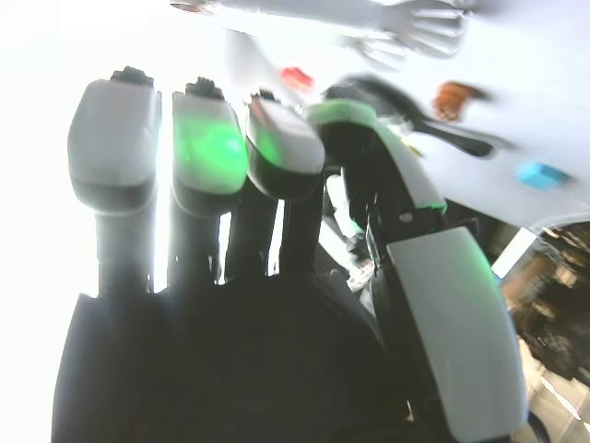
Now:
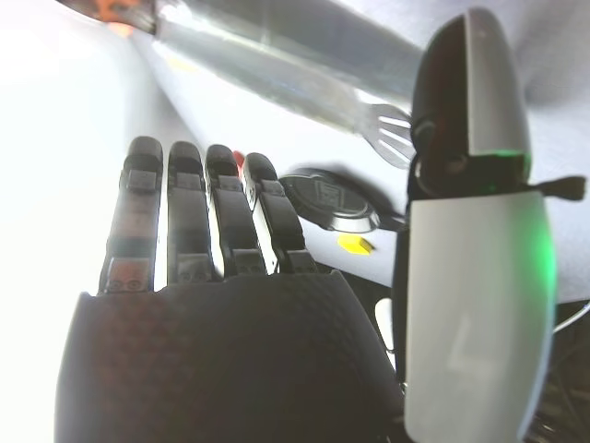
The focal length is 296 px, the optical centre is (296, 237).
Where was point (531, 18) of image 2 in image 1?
out of view
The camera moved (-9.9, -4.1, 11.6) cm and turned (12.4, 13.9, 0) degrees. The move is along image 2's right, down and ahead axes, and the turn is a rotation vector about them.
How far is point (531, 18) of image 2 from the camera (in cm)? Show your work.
Same point in image 1: out of view, so can't triangulate
Depth ≈ 14.3 cm
